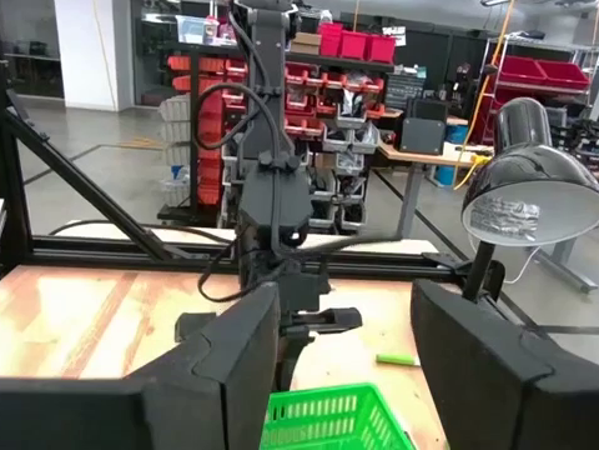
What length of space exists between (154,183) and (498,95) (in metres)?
3.40

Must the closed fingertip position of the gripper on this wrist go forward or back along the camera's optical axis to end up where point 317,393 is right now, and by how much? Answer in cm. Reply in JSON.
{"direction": "forward", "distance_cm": 25.7}

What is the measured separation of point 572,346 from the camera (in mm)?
1977

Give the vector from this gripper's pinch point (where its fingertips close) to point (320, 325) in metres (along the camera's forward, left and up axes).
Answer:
(0.294, -0.009, -0.081)

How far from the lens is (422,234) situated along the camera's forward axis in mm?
3026

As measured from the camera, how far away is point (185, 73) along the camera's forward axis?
2478 mm

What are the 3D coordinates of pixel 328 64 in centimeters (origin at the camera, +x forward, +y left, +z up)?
(204.7, -14.7, 81.0)

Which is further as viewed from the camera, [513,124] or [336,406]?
[513,124]

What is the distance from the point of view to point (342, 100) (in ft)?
6.93

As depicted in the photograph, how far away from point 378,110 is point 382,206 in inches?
52.30

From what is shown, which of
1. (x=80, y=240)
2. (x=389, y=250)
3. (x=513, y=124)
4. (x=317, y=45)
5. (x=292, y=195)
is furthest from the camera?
(x=317, y=45)

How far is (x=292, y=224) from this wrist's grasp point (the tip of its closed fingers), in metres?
0.24

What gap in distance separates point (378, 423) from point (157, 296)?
1.183ft

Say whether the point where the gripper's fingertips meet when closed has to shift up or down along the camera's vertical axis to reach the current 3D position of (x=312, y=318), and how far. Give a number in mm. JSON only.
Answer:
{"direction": "down", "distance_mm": 73}

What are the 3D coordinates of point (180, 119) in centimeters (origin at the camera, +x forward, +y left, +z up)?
(257.0, 75.5, 66.7)

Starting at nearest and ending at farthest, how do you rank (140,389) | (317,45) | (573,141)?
(140,389), (317,45), (573,141)

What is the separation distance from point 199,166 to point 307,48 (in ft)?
3.45

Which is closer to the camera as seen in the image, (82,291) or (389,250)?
(82,291)

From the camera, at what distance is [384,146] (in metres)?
2.25

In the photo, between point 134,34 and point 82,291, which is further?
point 134,34

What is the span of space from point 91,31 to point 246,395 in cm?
599.9

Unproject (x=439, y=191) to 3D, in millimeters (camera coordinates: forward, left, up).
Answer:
(4063, -1411, 333)

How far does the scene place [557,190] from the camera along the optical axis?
385 mm

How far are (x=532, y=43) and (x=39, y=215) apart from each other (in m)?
5.04

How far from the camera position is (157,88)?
545.0 centimetres

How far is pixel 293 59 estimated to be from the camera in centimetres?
204.8

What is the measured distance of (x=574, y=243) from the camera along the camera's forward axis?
10.653ft
